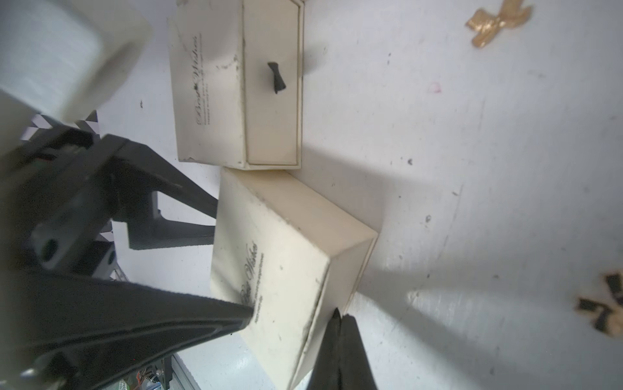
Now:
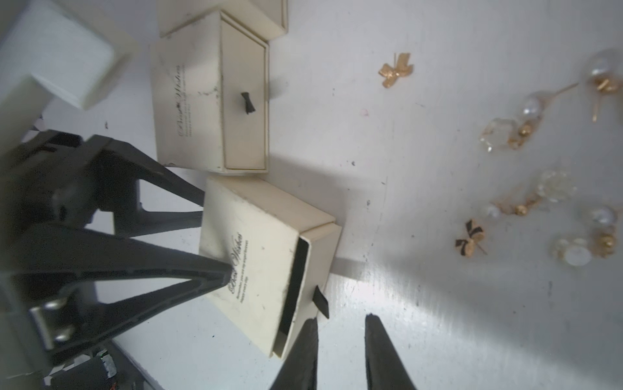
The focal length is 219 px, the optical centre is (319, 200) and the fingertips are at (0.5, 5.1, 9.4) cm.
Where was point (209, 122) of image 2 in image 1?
[229, 105]
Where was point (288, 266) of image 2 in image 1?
[313, 298]
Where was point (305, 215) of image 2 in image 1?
[338, 229]
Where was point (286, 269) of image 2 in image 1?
[309, 302]
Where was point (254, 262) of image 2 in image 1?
[270, 281]
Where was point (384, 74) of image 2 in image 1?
[477, 27]
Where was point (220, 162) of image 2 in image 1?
[242, 155]
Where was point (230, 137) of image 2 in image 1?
[253, 123]
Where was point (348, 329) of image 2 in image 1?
[382, 372]
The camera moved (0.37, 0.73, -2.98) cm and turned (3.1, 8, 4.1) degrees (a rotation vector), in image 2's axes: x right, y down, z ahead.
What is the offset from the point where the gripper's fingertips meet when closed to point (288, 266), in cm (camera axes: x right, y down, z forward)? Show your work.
In image 1: (313, 298)
Lens distortion: small
Corrected for the turn = (313, 298) rotated by (-3.1, -8, -4.1) degrees = (289, 315)
Shift in y = 315 − 266 = 49 px
Pixels from centre = 315 − 200 = 115 px
Depth = (focal length × move down − pixels from centre × move ahead) ÷ shift = (219 × 0.73 − 115 × (-2.98)) ÷ 49 = (159.87 − (-342.7)) ÷ 49 = 502.57 ÷ 49 = 10.3 cm
Right of the camera ≈ -1.4 cm
Down from the camera ≈ 2.9 cm
Offset = (right, down, depth) − fingertips = (-1.4, 2.9, 10.3) − (0.5, 5.1, 9.4) = (-1.9, -2.2, 0.9) cm
Between the fingers? no
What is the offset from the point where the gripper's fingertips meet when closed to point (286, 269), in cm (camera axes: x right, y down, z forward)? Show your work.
In image 1: (309, 302)
Lens distortion: small
Corrected for the turn = (309, 302) rotated by (-3.1, -8, -4.1) degrees = (285, 320)
Shift in y = 320 − 269 = 51 px
Pixels from centre = 320 − 200 = 120 px
Depth = (focal length × move down − pixels from centre × move ahead) ÷ shift = (219 × 0.73 − 120 × (-2.98)) ÷ 51 = (159.87 − (-357.6)) ÷ 51 = 517.47 ÷ 51 = 10.1 cm
Right of the camera ≈ -1.5 cm
Down from the camera ≈ 3.0 cm
Offset = (right, down, depth) − fingertips = (-1.5, 3.0, 10.1) − (0.5, 5.1, 9.4) = (-2.0, -2.1, 0.7) cm
Between the fingers? no
